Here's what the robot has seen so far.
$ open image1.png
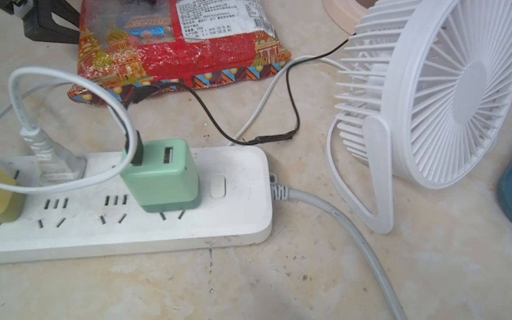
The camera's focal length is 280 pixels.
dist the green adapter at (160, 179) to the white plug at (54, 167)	91 mm
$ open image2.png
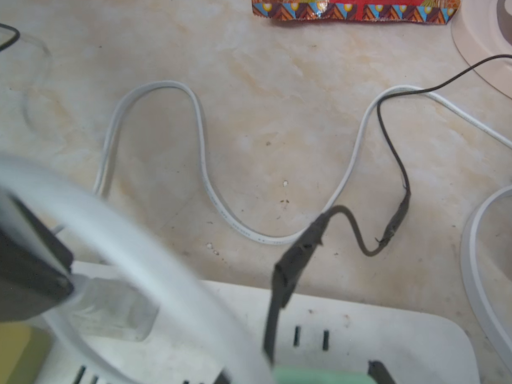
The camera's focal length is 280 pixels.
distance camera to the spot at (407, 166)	184 mm
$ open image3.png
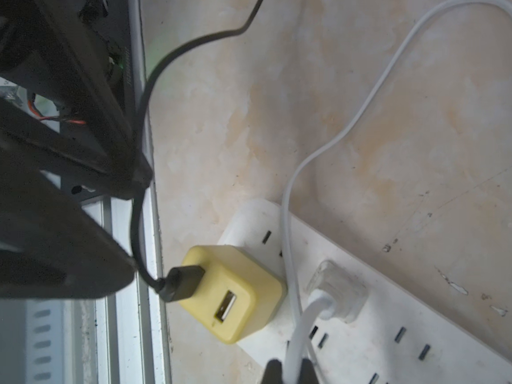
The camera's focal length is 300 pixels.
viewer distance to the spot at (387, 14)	189 mm
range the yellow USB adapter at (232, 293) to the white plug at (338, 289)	52 mm
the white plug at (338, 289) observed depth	145 mm
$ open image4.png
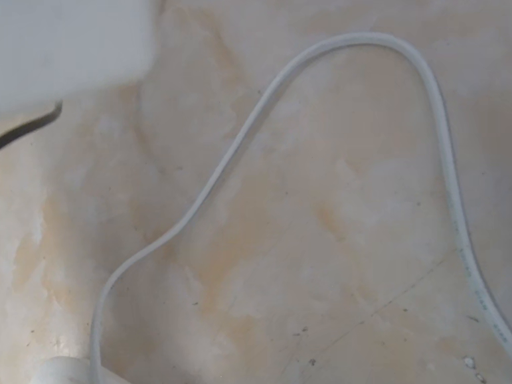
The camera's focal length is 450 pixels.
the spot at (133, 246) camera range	200 mm
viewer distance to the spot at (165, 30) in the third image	260 mm
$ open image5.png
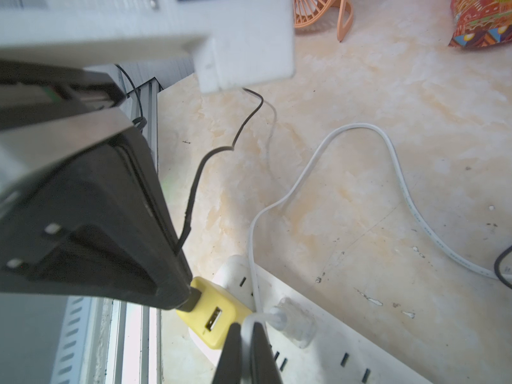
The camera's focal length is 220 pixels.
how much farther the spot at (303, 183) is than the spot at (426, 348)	86 mm
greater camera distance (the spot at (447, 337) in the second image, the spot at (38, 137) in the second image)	The spot at (38, 137) in the second image
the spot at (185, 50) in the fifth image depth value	62 mm
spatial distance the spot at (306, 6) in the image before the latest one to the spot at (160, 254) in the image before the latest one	128 mm
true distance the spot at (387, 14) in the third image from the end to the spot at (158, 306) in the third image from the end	245 mm
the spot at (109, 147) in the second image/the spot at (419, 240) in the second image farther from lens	The spot at (109, 147) in the second image
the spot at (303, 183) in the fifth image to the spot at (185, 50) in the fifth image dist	180 mm
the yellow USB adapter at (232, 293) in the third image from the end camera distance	134 mm
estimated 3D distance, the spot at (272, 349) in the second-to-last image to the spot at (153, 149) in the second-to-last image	103 mm
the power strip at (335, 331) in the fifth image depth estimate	146 mm
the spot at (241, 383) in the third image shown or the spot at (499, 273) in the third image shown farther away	The spot at (241, 383) in the third image shown
